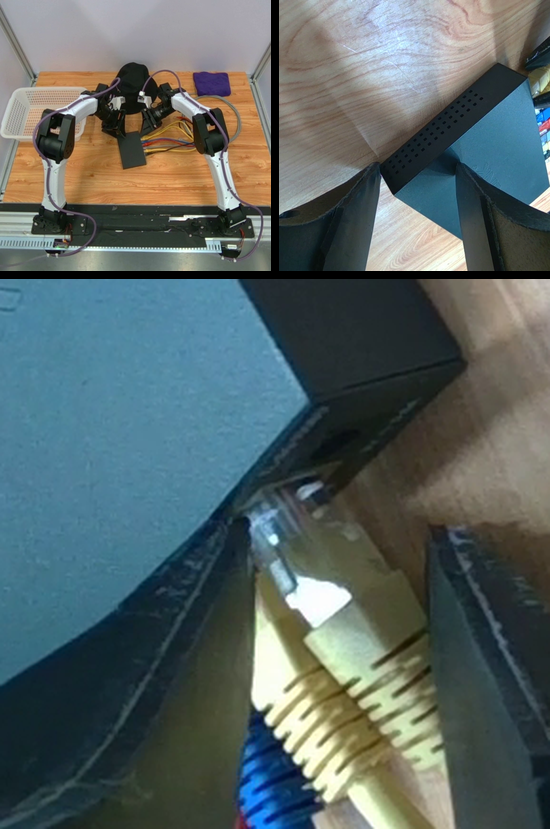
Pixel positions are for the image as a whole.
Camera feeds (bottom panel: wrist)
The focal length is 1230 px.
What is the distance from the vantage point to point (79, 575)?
17.5 centimetres

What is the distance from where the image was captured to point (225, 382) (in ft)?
0.451

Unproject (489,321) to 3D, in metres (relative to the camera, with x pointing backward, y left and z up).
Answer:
(-0.138, -0.025, 0.027)

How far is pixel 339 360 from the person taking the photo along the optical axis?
0.432 feet

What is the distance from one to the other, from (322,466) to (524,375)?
0.092ft

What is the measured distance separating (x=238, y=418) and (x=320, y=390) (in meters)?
0.012

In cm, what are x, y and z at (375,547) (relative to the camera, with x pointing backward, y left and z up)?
(-16.3, -1.4, 0.1)

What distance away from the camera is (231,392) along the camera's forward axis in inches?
5.40

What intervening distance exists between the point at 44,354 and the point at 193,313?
0.117 feet

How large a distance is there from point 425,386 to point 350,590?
0.026 m

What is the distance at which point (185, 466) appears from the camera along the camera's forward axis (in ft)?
0.485

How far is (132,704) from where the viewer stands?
9.2 centimetres

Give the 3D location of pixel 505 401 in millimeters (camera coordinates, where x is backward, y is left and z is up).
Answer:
(-139, -27, 18)

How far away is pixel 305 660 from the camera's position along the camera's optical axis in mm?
156

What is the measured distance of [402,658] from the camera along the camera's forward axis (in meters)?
0.152

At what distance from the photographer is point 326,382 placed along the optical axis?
12.9 cm
